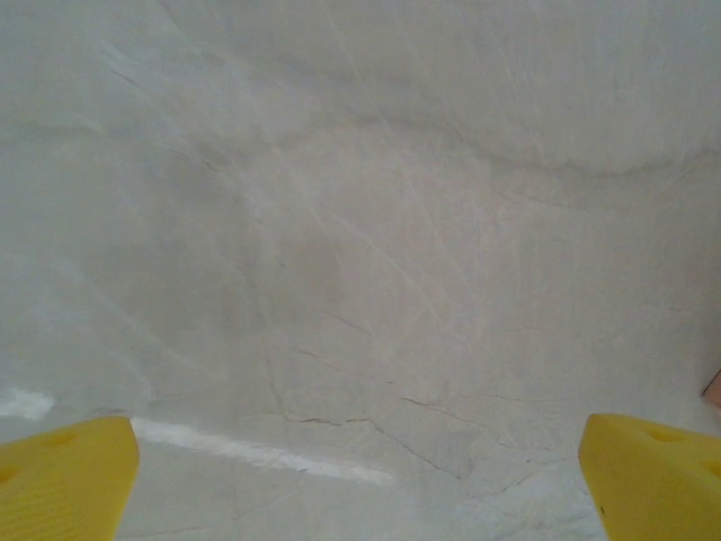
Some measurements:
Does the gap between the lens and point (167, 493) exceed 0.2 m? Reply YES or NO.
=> NO
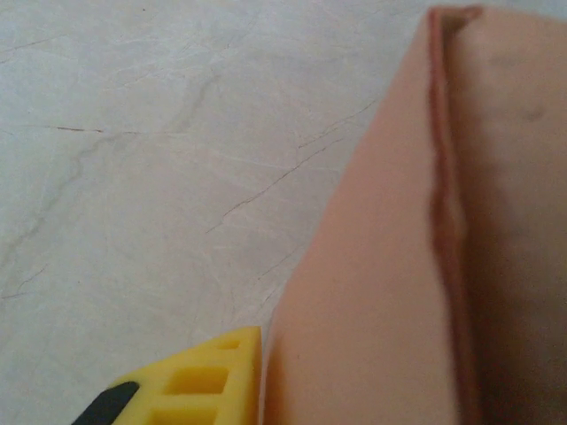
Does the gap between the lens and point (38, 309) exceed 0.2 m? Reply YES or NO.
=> NO
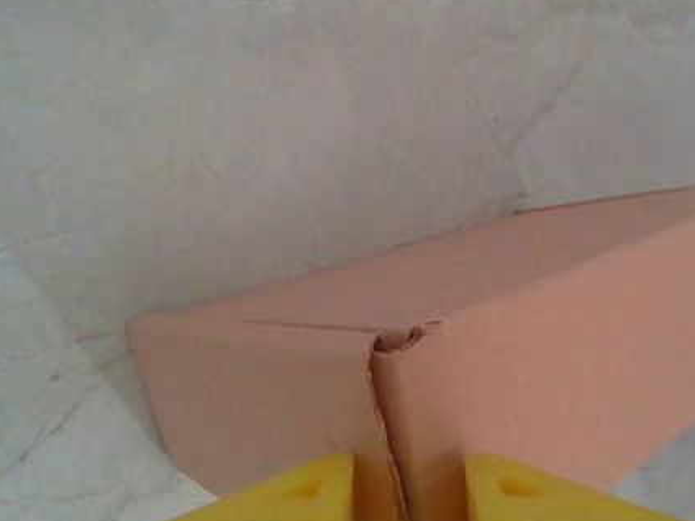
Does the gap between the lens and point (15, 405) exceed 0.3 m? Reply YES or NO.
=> NO
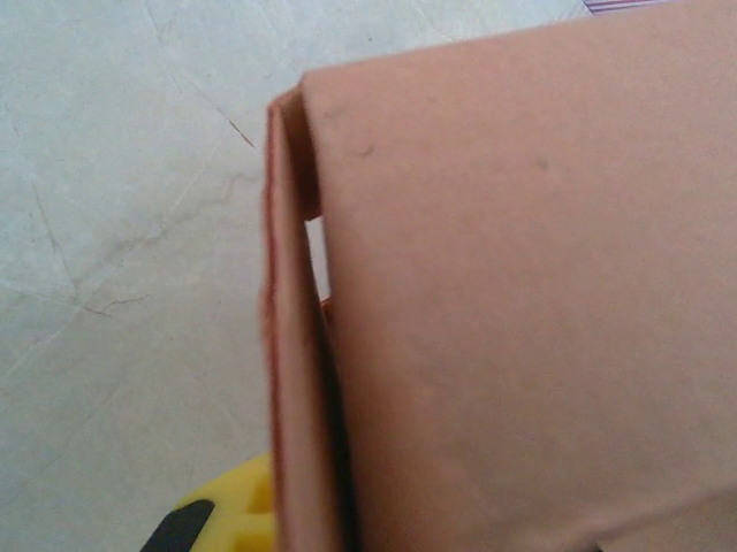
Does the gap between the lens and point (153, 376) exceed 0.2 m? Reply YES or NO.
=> NO
